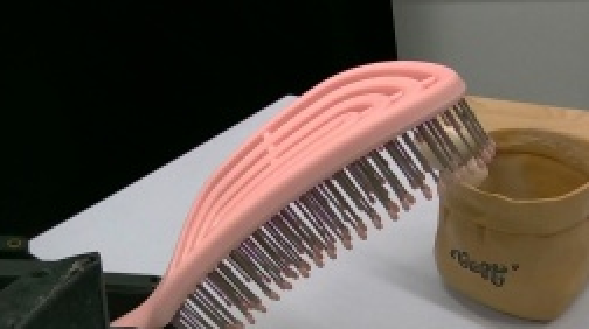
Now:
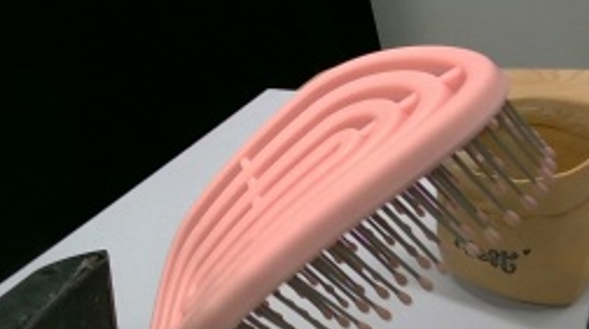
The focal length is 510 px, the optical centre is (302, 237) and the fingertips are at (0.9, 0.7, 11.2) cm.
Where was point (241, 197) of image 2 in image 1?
[262, 158]
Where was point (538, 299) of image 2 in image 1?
[522, 313]
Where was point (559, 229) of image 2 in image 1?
[547, 249]
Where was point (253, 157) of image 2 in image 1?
[274, 131]
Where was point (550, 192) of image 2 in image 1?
[540, 213]
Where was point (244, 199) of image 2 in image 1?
[264, 159]
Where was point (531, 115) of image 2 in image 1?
[533, 145]
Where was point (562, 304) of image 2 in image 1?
[543, 320]
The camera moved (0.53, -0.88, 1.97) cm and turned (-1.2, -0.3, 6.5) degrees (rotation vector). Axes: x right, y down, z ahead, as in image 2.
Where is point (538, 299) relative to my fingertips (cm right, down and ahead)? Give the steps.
In image 1: (522, 313)
Lens distortion: small
Corrected for the turn = (522, 313) rotated by (1.2, 0.3, -6.5) degrees = (531, 277)
Parallax in y = 277 − 299 = -22 px
Pixels from centre = 277 − 237 = 40 px
Depth = (focal length × move down − pixels from centre × move ahead) / parallax = (510 × (-0.88) − 40 × 1.97) / (-22) = (-448.8 − 78.8) / (-22) = -527.6 / (-22) = 24.0 cm
Right of the camera = (x − centre x) × depth / focal length = (538 − 302) × 24.0 / 510 = 11.1 cm
Down from the camera = (y − centre y) × depth / focal length = (299 − 237) × 24.0 / 510 = 2.9 cm
From the fingertips = (right, down, depth) − fingertips = (11.1, 2.9, 24.0) − (0.9, 0.7, 11.2) = (10.2, 2.2, 12.8) cm
Would closing now pinch that exact spot? no
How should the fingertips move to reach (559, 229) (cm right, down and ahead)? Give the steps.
In image 1: (547, 249)
Lens distortion: small
Corrected for the turn = (547, 249) rotated by (1.2, 0.3, -6.5) degrees = (550, 210)
Parallax in y = 210 − 229 = -19 px
Pixels from centre = 210 − 237 = -27 px
Depth = (focal length × move down − pixels from centre × move ahead) / parallax = (510 × (-0.88) − (-27) × 1.97) / (-19) = (-448.8 − (-53.19)) / (-19) = -395.61 / (-19) = 20.8 cm
Right of the camera = (x − centre x) × depth / focal length = (559 − 302) × 20.8 / 510 = 10.5 cm
Down from the camera = (y − centre y) × depth / focal length = (229 − 237) × 20.8 / 510 = -0.3 cm
From the fingertips = (right, down, depth) − fingertips = (10.5, -0.3, 20.8) − (0.9, 0.7, 11.2) = (9.6, -1.0, 9.6) cm
Would closing now pinch that exact spot? no
